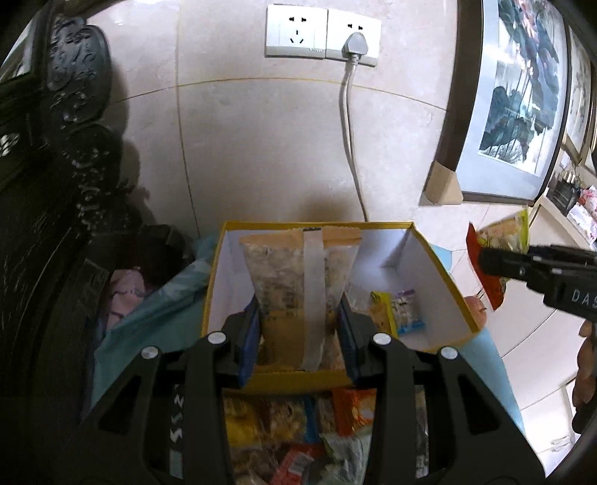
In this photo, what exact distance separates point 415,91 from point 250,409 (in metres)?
0.530

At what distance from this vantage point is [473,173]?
0.396 metres

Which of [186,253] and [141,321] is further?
[186,253]

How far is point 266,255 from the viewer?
0.351 ft

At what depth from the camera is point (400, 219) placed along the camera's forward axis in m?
0.491

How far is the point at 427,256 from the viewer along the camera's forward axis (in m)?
0.329

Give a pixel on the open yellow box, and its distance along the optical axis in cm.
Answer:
(422,283), 34.2 cm

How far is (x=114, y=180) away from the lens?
0.790 ft

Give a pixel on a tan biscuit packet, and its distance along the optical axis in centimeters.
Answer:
[299,276], 10.3 centimeters

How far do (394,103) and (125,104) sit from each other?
442mm

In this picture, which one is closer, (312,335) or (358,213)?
(312,335)

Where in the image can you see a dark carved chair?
(56, 187)

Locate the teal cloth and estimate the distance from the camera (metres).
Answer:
(149, 328), 0.294 metres

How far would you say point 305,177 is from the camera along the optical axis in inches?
15.33

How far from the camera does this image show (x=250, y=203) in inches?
15.90

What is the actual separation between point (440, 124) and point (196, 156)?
0.454m

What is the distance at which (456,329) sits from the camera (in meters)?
0.246

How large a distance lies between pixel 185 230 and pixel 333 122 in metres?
0.334

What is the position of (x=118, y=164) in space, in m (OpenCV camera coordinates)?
(-0.246, -0.101, 0.232)

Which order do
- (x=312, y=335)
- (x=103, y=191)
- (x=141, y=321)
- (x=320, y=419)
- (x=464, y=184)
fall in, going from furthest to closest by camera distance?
1. (x=464, y=184)
2. (x=141, y=321)
3. (x=103, y=191)
4. (x=320, y=419)
5. (x=312, y=335)

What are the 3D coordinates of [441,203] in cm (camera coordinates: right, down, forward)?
(30.6, -7.2, 41.4)
